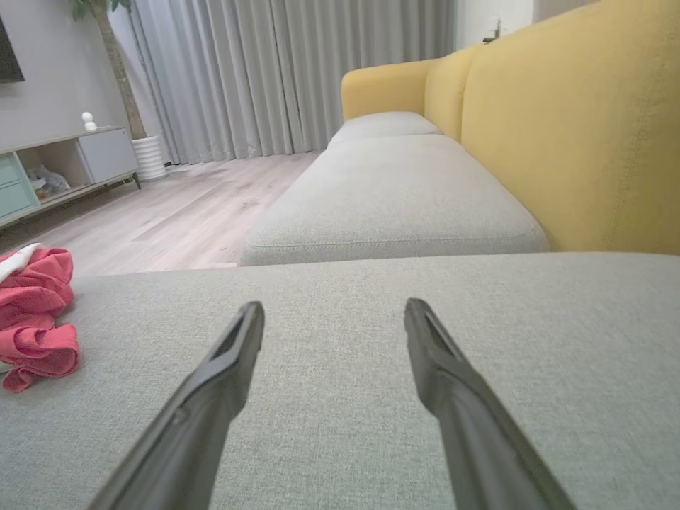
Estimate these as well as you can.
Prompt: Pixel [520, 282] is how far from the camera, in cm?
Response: 35.6 centimetres

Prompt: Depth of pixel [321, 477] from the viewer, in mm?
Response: 183 millimetres

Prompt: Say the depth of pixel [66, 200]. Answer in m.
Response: 2.243 metres

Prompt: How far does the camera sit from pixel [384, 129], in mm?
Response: 1833 millimetres

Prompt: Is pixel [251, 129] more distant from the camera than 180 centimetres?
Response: yes

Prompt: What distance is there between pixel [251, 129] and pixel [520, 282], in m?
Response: 3.692 metres

